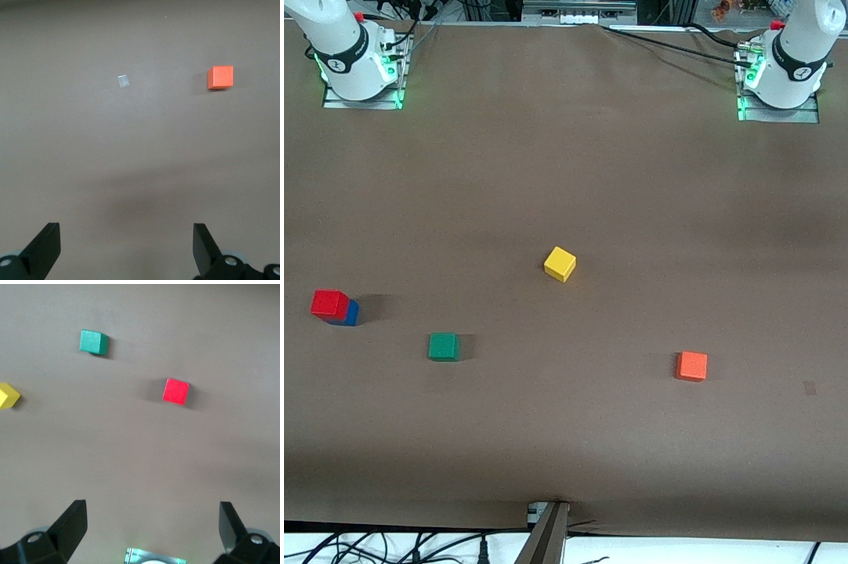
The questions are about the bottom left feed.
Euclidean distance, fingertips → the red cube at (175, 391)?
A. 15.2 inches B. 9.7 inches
A.
